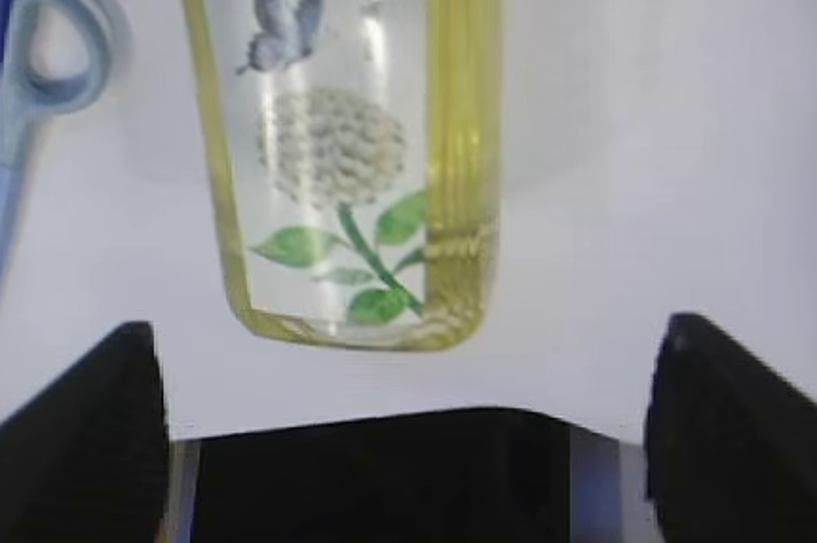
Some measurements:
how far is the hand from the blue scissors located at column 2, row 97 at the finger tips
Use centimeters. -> 16.4
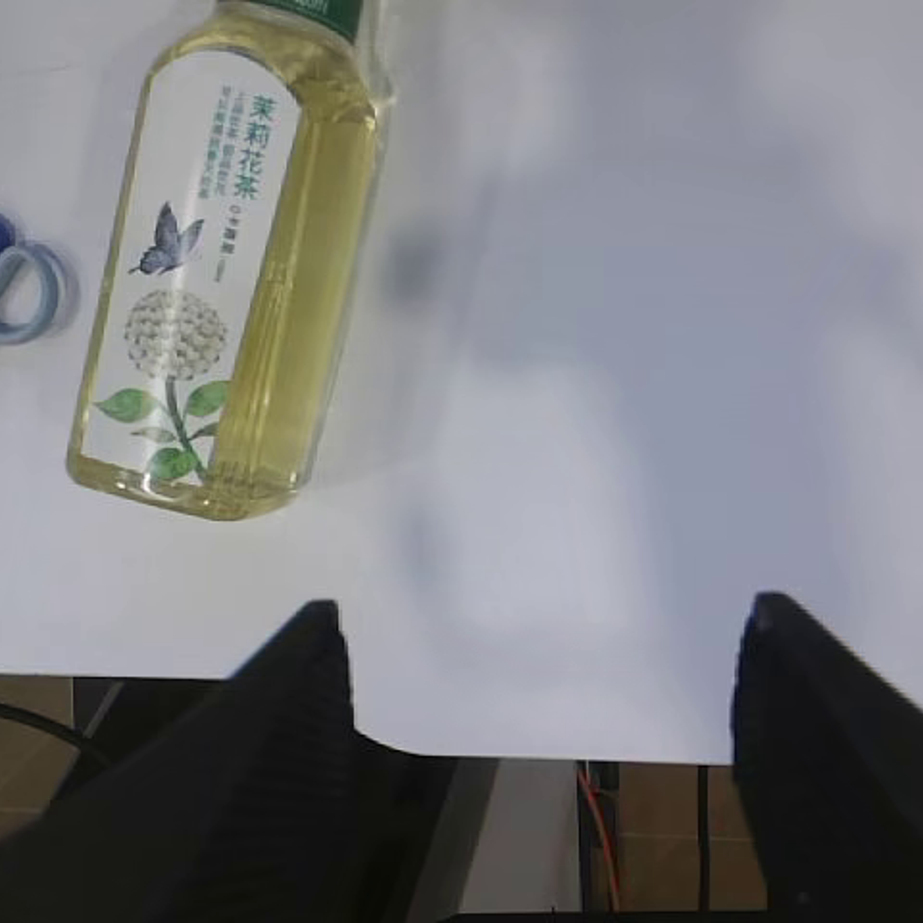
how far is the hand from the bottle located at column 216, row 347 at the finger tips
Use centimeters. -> 17.4
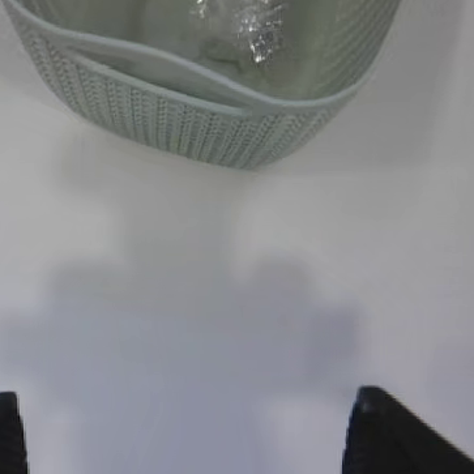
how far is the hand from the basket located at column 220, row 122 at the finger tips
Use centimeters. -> 15.2
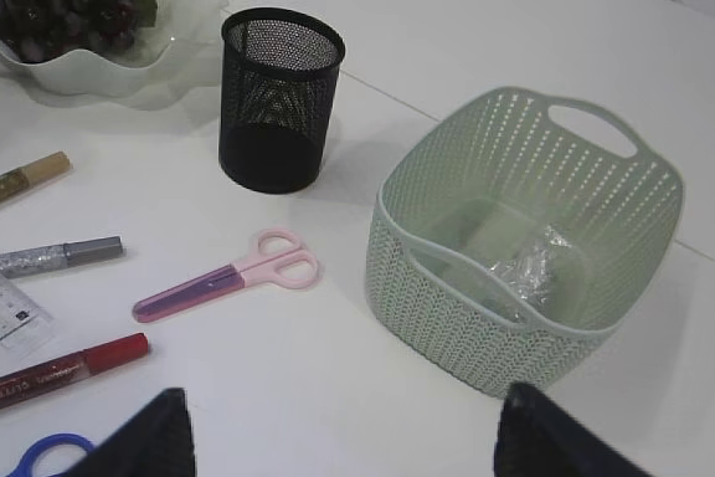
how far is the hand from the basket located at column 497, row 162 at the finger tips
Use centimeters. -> 39.5
